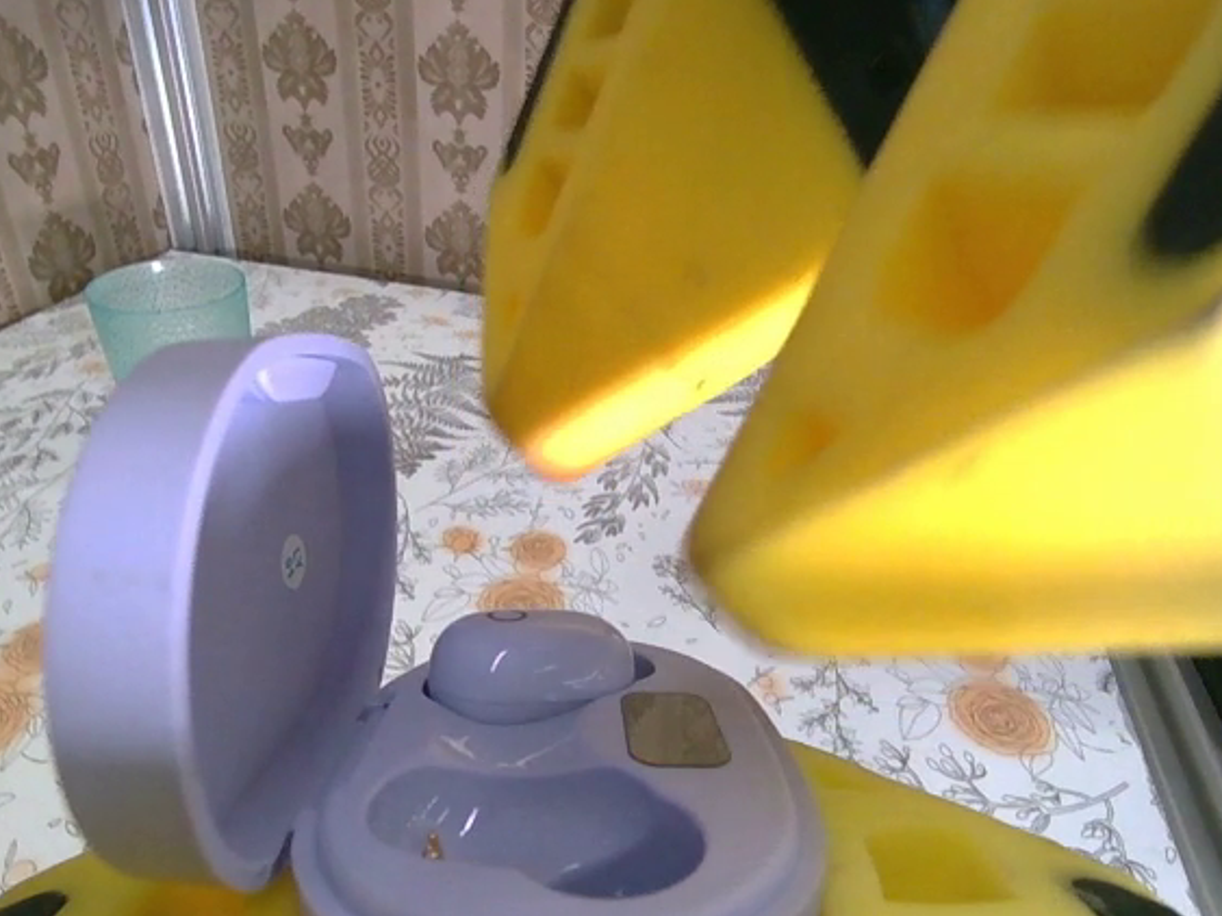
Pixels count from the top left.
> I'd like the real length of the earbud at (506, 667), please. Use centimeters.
2.0 centimeters
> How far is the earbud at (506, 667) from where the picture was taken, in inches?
3.2 inches
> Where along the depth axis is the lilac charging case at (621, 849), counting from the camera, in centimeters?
6.3 centimeters
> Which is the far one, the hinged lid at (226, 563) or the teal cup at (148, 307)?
the teal cup
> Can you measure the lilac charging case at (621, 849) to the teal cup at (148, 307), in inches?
17.8 inches
